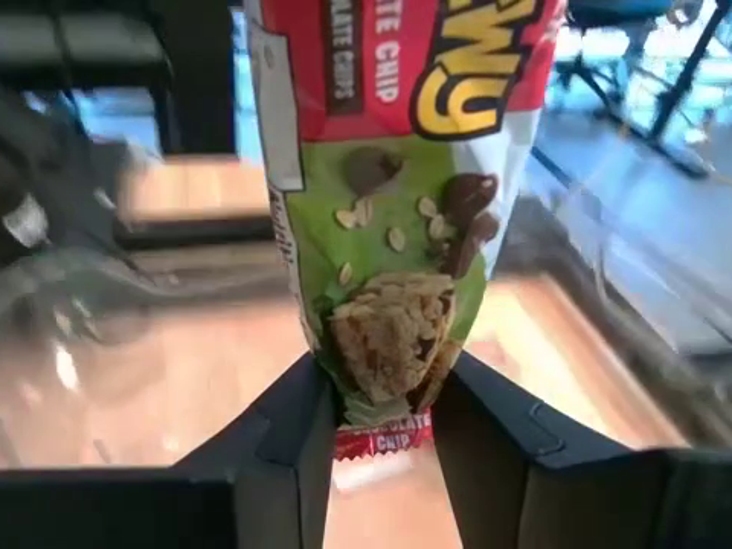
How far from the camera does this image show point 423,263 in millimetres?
71

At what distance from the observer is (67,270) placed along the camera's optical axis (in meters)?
0.28

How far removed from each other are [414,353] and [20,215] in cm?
26.4

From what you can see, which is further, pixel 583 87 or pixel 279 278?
pixel 583 87

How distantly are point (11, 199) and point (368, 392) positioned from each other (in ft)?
0.81

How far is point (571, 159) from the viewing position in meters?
2.56

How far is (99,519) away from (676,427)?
31.1 centimetres

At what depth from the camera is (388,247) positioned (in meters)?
0.07

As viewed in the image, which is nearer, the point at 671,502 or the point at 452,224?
the point at 671,502

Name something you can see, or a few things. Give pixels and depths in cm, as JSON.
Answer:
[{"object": "green-and-red granola bar", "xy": [394, 229], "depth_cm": 6.8}]

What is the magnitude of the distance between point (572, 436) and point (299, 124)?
0.05 meters

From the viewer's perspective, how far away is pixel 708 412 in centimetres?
27.7

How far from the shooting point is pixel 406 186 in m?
0.07

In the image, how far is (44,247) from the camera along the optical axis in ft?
0.90

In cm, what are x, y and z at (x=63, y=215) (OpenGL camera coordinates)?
(-19.2, 3.7, -30.1)

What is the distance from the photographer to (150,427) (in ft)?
0.78

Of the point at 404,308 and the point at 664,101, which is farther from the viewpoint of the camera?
the point at 664,101

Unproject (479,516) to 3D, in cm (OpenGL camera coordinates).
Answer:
(1.7, -3.6, -7.5)
